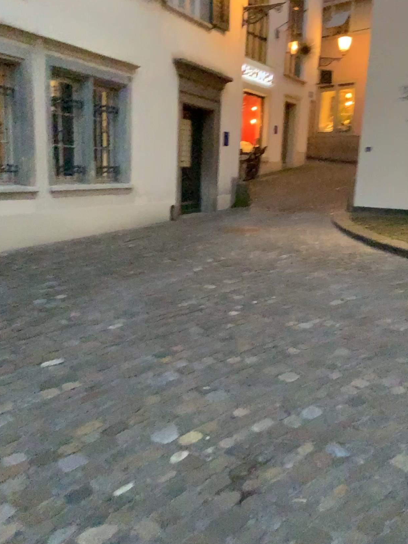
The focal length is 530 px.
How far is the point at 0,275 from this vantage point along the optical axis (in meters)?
4.99

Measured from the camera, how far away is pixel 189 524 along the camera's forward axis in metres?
1.76

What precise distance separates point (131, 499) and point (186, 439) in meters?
0.44

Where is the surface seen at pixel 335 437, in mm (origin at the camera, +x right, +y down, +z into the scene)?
(581, 730, 2306)

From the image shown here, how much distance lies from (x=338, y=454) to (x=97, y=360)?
1.52m

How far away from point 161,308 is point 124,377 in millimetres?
1273

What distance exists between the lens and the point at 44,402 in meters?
2.57

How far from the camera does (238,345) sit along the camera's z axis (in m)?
3.36

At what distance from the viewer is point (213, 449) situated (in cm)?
221

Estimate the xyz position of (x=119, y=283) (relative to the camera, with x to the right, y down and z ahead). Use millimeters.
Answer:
(-772, 105, 4825)

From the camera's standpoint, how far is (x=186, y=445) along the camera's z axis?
2.24 m

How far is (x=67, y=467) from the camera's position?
6.77 ft

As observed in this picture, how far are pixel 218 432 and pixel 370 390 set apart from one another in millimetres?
922

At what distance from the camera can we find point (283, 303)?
428cm

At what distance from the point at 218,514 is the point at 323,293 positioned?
304 cm

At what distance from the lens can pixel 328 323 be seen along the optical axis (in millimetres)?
3810

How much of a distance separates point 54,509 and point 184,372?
122 cm

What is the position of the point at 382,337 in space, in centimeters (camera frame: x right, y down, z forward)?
(121, 45, 354)
